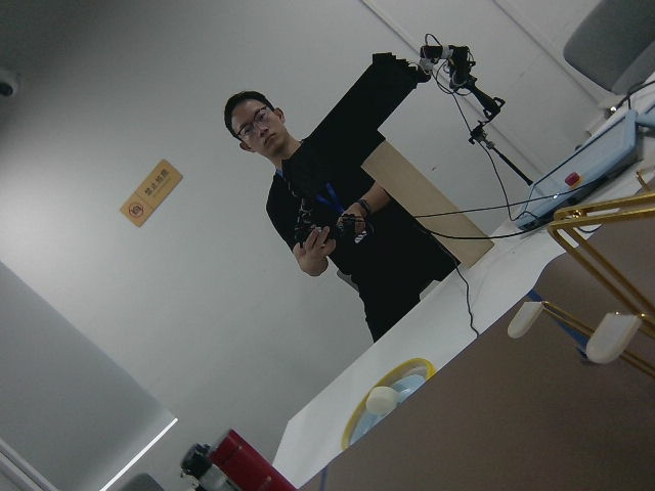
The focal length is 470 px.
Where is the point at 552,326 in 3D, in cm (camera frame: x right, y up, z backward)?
(25.5, -9.0, -53.8)

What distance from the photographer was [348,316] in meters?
2.62

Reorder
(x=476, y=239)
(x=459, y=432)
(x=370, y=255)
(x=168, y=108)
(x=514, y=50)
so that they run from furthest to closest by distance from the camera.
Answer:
(x=168, y=108) > (x=514, y=50) > (x=370, y=255) > (x=476, y=239) > (x=459, y=432)

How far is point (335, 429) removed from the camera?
1270mm

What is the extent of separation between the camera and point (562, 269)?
0.60 metres

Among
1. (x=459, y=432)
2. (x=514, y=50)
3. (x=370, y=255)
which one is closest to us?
(x=459, y=432)

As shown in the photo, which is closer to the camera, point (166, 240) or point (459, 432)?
point (459, 432)

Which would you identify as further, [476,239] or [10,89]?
[10,89]

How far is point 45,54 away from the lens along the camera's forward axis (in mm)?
2507

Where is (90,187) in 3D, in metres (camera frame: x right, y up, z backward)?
(-1.293, 0.326, -2.591)

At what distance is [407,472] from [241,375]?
2235mm

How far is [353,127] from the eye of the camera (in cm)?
121.0

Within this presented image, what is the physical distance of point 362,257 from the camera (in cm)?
165.8

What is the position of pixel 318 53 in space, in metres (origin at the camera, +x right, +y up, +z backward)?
(-0.045, 0.995, -2.438)

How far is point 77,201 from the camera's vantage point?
2605 millimetres

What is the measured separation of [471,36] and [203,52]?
4.487 feet

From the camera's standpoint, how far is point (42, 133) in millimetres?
2564

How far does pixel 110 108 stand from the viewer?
8.294 feet

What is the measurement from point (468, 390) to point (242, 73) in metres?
2.25

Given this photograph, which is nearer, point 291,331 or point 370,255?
point 370,255

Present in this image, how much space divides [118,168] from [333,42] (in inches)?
52.10

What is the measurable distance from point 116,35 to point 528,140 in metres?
2.21

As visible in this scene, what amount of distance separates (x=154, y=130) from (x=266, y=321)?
1.20 m
